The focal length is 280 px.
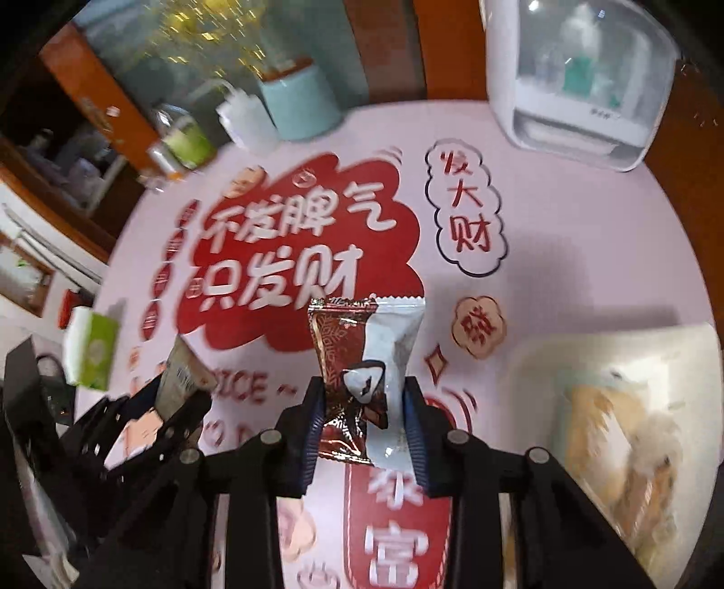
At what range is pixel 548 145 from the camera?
0.269 meters

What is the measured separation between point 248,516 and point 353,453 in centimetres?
7.9

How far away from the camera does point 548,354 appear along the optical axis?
206 mm

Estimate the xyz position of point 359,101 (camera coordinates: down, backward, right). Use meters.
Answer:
(-0.422, -0.437, -0.006)

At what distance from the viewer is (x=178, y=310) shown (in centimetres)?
32.1

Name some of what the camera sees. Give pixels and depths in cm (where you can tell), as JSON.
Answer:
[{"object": "cream tray", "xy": [539, 363], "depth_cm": 20.5}, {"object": "white appliance", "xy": [575, 86]}]

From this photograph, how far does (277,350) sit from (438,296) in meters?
0.165

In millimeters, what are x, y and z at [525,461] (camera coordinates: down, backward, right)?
(46, -66, 51)

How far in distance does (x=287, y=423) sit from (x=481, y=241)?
0.826 ft

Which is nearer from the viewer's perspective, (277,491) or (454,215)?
(277,491)

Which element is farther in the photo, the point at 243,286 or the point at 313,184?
the point at 313,184

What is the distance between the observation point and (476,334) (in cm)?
22.9

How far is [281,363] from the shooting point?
10.24 inches

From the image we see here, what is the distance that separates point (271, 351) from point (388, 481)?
166mm

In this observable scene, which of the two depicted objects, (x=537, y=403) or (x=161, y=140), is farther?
(x=161, y=140)

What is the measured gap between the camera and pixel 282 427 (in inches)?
3.41

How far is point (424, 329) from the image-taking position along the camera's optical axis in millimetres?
241

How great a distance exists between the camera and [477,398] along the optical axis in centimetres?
20.9
